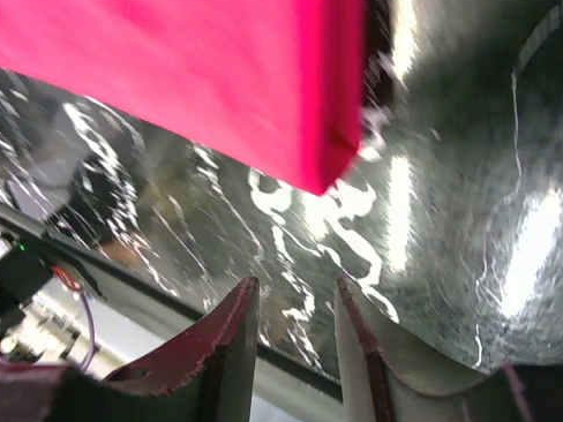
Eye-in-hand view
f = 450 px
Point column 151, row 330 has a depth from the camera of 56.6 centimeters.
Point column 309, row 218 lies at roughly 20.0 centimeters from the camera.
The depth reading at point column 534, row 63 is 10.3 centimeters.
